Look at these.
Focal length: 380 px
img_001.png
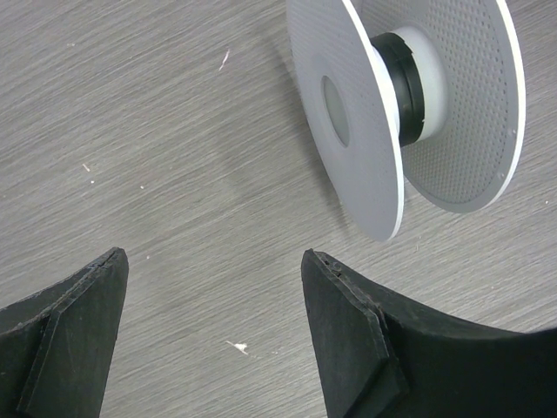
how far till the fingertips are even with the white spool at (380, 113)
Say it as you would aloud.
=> seven centimetres
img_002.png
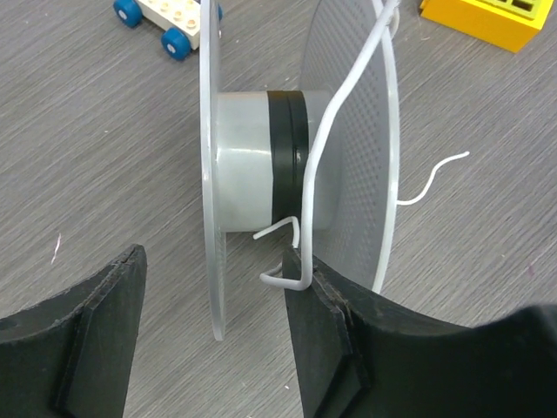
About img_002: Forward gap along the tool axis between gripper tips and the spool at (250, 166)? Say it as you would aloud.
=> five centimetres
